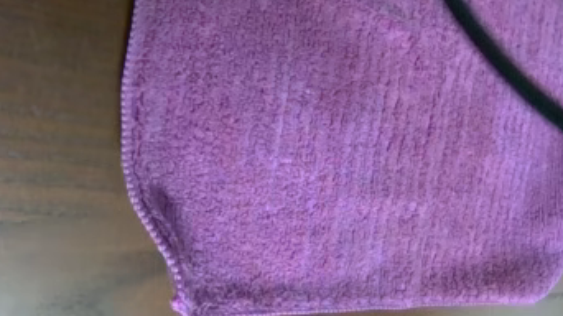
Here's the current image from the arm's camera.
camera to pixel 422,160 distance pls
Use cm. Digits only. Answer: 28.0
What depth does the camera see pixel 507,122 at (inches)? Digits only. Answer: 12.1
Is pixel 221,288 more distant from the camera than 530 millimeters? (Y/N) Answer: N.
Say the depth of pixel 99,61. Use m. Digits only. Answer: 0.205
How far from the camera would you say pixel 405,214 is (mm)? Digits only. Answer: 280
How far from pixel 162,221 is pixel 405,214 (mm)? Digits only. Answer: 129
